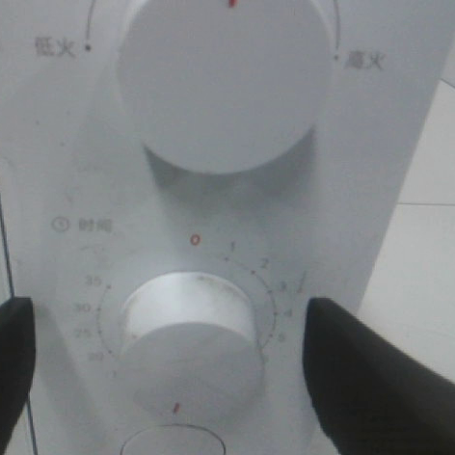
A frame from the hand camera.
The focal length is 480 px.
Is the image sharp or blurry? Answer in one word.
Blurry
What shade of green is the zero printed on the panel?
It's red, not green
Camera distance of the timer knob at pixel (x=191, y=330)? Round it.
approx. 5 inches
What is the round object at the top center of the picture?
A control knob
